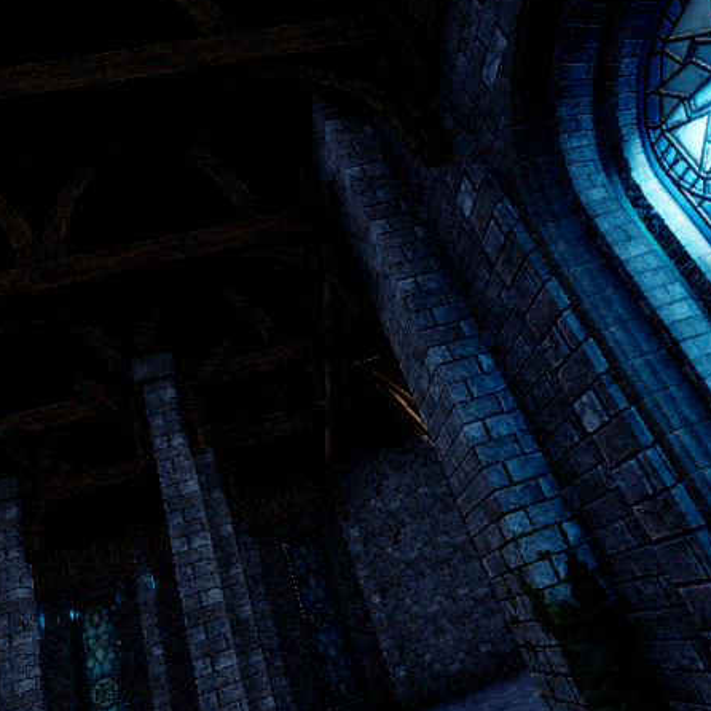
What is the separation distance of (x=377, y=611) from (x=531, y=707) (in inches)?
211

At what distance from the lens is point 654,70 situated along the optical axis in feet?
9.44

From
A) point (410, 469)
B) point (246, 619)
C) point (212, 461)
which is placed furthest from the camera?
point (410, 469)

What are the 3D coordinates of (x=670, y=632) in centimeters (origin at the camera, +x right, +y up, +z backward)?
(197, -174, -303)

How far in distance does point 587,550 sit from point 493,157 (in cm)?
295

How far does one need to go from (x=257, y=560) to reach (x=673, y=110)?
1411cm

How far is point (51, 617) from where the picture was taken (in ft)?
43.6

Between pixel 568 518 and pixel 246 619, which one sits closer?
pixel 568 518

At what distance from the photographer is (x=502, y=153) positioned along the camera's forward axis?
12.1 ft

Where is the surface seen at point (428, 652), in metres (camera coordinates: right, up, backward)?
(1.98, -8.15, -13.10)

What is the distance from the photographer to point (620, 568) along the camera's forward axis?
133 inches

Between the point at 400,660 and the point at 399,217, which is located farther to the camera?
the point at 400,660

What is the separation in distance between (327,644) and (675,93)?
1447 centimetres

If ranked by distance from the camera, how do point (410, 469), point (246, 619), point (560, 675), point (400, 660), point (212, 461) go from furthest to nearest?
point (410, 469)
point (400, 660)
point (212, 461)
point (246, 619)
point (560, 675)

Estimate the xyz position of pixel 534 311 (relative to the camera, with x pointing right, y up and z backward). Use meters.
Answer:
(1.24, 0.28, -3.60)

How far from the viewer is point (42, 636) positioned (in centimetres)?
1290

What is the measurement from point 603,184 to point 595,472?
182 cm

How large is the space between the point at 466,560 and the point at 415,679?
139 inches

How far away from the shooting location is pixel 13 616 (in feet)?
29.4

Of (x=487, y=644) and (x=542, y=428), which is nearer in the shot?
(x=542, y=428)

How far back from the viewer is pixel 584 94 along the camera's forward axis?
297 centimetres

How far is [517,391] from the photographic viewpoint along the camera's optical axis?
4214mm

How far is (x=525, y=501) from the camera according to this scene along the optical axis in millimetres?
3850
